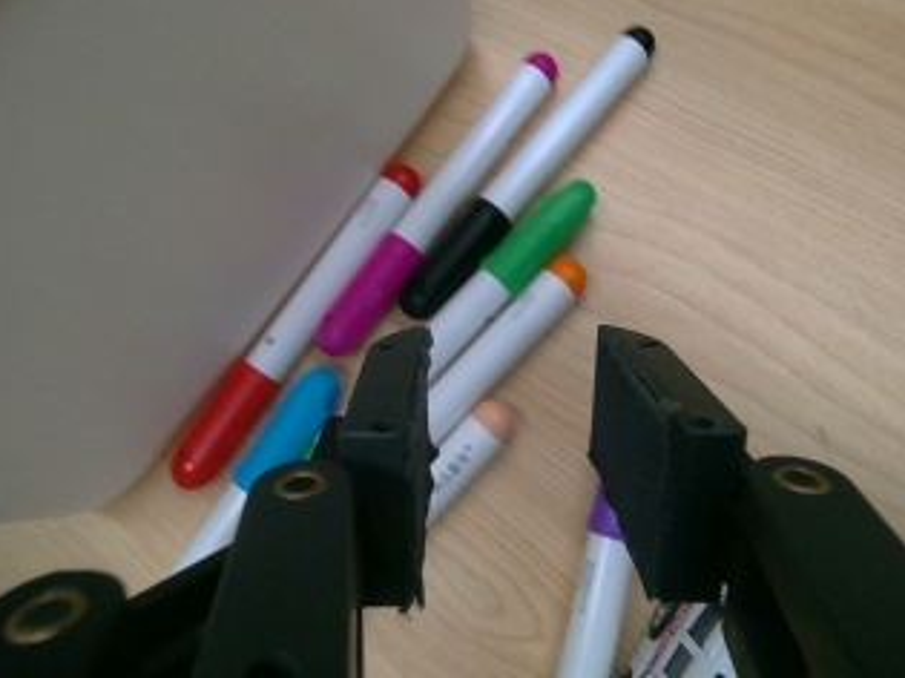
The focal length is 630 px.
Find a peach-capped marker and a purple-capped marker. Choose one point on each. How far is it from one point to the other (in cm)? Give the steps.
Peach-capped marker: pixel (469, 449), depth ≈ 19.6 cm
Purple-capped marker: pixel (363, 303), depth ≈ 21.1 cm
Difference across the image ≈ 5.9 cm
Depth difference = 21.1 − 19.6 = 1.5 cm
Straight-line distance = √(difference across the image² + depth difference²) = √(5.9² + 1.5²) = 6.1 cm
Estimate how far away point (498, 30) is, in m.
0.25
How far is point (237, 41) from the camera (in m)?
0.14
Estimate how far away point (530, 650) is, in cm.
19.2
